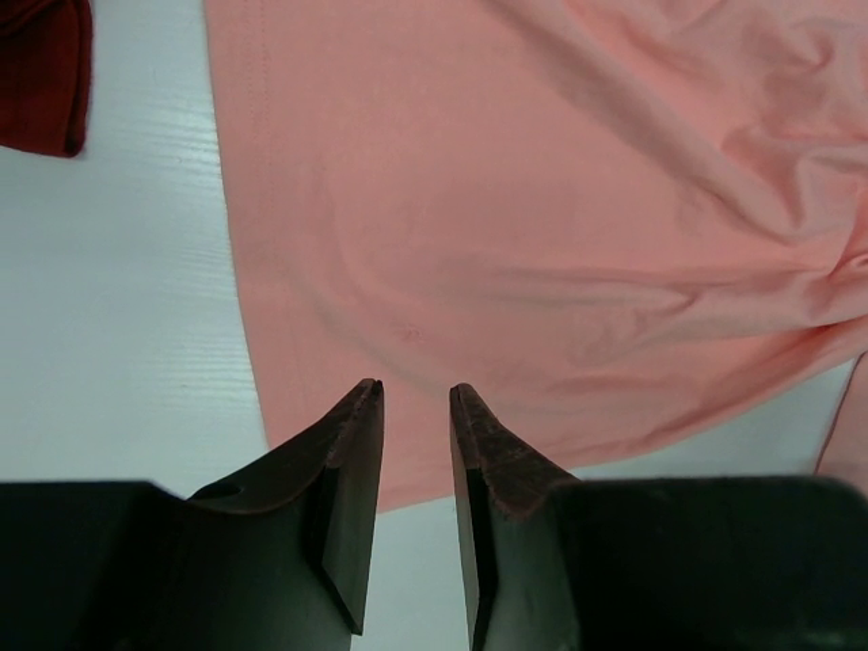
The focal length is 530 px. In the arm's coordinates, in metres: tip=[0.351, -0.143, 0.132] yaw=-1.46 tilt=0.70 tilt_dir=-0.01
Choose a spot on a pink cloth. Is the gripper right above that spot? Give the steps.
Pink cloth: pixel (583, 209)
Spot straight below the gripper: (401, 319)
Gap right in the image ≈ 0.088 m
Gap up in the image ≈ 0.054 m
Image right, in the arm's axes = (cos(yaw), sin(yaw)) = (cos(-1.46), sin(-1.46)) = (0.111, -0.994)
Image up, in the arm's axes = (-sin(yaw), cos(yaw)) = (0.994, 0.111)
Move = gap right × image right + gap up × image up = 0.088 × (0.111, -0.994) + 0.054 × (0.994, 0.111) = (0.063, -0.081) m
New position = tip + move = (0.351, -0.143) + (0.063, -0.081) = (0.414, -0.224) m
Length of the move = √(0.063² + (-0.081)²) = 0.103 m
Lined up (within 0.02 m)? 0.103 ≥ 0.02, so no
